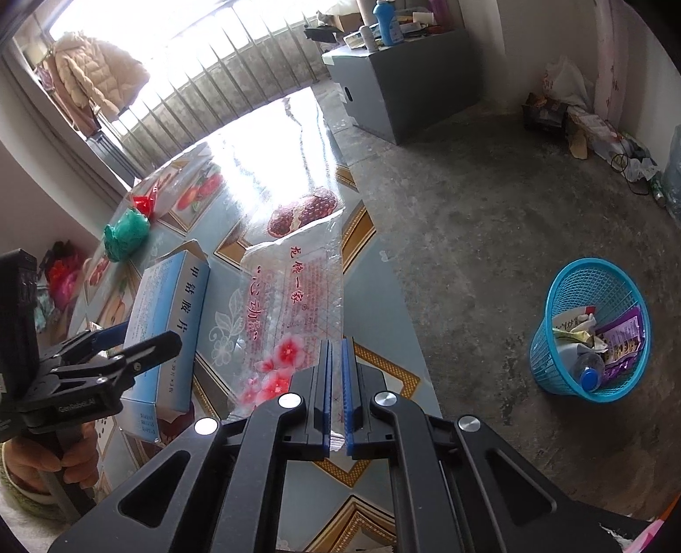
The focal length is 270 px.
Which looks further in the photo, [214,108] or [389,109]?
[214,108]

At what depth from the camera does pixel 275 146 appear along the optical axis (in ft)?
1.018

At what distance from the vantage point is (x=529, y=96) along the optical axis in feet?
2.610

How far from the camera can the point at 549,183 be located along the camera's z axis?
67.5 cm

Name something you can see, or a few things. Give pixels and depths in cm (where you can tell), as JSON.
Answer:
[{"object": "blue mesh trash basket", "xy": [557, 300]}, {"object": "grey cabinet", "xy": [395, 93], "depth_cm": 82.6}]

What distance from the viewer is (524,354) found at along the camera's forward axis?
49.9cm

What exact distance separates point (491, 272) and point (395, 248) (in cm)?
28.0

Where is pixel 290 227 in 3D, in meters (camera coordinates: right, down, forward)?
(-0.041, -0.040, 0.217)

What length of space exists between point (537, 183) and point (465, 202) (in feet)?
0.954

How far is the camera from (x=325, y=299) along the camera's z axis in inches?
6.04

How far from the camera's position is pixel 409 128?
968 mm

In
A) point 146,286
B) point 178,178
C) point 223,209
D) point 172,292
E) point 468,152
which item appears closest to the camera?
point 172,292

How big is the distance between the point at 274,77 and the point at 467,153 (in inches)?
72.68

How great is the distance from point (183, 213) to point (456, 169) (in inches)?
33.83

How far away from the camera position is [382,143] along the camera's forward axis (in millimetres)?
1048

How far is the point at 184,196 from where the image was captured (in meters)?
0.344

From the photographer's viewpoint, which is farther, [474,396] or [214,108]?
[214,108]

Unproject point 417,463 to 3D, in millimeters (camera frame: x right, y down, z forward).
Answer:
(18, 44, 51)
